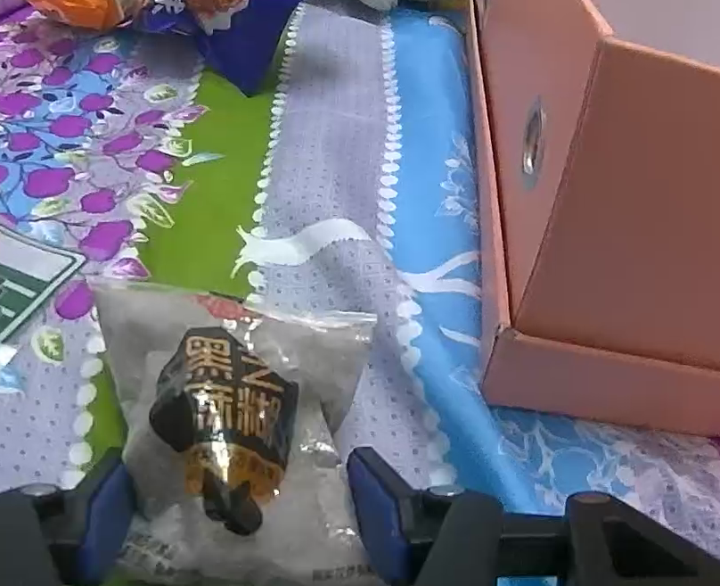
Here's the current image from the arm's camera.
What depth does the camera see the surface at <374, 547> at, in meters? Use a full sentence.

The surface at <374, 547> sits 0.106 meters from the camera.

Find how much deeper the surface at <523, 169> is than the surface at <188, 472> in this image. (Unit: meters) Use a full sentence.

With the surface at <188, 472> set to zero depth, the surface at <523, 169> sits at 0.074 meters.

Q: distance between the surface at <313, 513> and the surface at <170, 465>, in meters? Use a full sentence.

As the crow flies, the surface at <313, 513> to the surface at <170, 465> is 0.029 meters.

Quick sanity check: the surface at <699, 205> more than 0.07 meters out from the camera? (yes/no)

yes

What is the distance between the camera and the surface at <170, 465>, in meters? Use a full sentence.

Along the camera's viewing axis, the surface at <170, 465> is 0.122 meters out.

